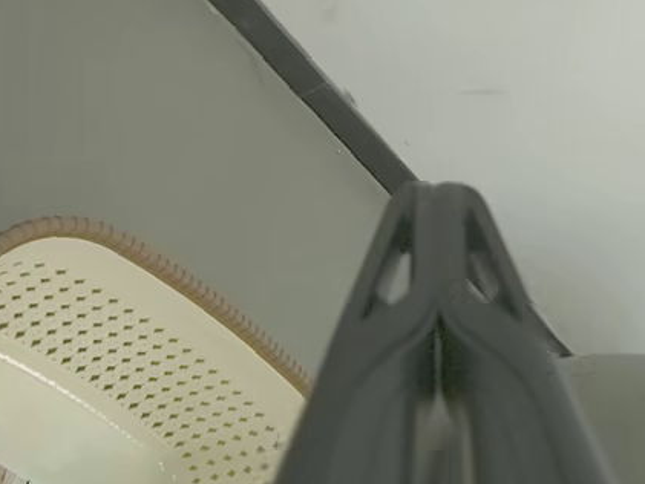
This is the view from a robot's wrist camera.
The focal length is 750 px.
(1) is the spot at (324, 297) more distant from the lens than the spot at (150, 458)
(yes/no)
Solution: yes
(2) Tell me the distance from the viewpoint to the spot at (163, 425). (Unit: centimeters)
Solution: around 64.1 centimetres
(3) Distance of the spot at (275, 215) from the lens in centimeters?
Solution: around 84.9 centimetres
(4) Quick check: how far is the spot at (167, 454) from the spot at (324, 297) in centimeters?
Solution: around 27.3 centimetres
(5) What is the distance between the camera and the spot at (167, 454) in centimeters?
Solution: around 64.6 centimetres
